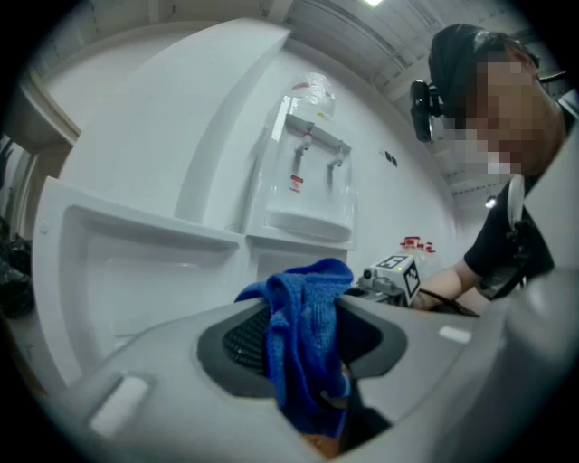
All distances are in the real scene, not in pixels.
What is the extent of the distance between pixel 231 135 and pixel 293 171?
1.472ft

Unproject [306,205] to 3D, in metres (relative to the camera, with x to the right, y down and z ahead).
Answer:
(0.033, -0.066, 0.343)

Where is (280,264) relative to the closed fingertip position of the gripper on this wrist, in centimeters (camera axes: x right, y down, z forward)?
(-3.8, 2.6, 21.2)

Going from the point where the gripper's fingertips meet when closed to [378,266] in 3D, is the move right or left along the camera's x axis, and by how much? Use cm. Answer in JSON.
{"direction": "right", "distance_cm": 15.9}

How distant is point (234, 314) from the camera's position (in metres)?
0.06

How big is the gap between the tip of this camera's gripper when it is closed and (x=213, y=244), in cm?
17.7

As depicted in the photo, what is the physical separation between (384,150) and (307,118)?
1375 mm

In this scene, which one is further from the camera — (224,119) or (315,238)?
(224,119)

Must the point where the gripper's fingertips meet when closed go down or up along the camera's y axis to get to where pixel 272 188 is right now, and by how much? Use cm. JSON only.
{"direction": "up", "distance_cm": 15.1}

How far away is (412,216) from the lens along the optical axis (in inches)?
49.98

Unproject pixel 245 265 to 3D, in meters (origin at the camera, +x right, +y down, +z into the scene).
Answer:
(-0.093, 0.067, 0.255)

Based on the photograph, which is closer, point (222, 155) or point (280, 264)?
point (280, 264)

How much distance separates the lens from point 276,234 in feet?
0.89

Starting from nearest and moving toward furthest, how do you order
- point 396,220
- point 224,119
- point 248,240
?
point 248,240
point 224,119
point 396,220

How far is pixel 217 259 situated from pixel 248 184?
409 millimetres

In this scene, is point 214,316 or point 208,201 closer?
point 214,316

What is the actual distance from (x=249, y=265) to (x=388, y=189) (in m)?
1.33

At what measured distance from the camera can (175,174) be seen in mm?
239

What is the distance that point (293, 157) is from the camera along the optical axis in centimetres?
34.2

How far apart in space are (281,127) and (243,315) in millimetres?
403

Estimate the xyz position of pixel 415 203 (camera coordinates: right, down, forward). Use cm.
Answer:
(155.7, -36.3, 138.3)

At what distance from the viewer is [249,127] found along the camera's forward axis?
56.4cm

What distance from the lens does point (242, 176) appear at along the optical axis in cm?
53.3

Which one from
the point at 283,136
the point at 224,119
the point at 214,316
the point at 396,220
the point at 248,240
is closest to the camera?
the point at 214,316

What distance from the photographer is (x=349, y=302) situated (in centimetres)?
7.6

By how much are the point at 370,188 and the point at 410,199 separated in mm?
864

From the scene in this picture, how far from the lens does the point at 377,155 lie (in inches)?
42.75
